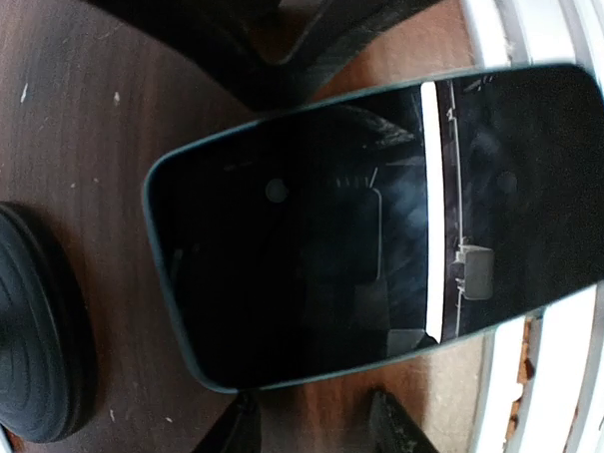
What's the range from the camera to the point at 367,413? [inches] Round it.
about 4 in
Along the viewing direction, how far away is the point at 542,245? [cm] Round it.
about 8 cm
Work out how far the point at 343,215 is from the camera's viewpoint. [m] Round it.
about 0.08 m
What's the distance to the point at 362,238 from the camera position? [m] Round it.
about 0.08 m
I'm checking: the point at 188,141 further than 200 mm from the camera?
no
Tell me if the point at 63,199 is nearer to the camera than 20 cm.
yes
